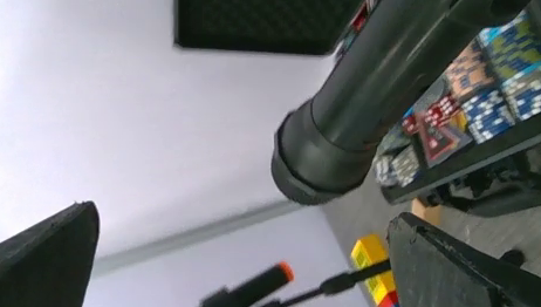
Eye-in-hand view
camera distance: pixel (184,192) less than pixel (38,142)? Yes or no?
no
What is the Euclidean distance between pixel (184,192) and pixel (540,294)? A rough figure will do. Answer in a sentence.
The actual distance between pixel (184,192) and pixel (540,294) is close to 0.93m.
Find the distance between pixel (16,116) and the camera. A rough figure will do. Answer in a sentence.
Measured from the camera, pixel (16,116) is 0.67m away.
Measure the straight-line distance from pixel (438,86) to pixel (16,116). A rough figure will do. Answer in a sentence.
Pixel (16,116) lies at a distance from pixel (438,86) of about 0.54m.
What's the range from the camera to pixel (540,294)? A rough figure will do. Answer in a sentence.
Relative to the camera, pixel (540,294) sits at a depth of 0.08m.
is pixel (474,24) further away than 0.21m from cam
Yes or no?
no
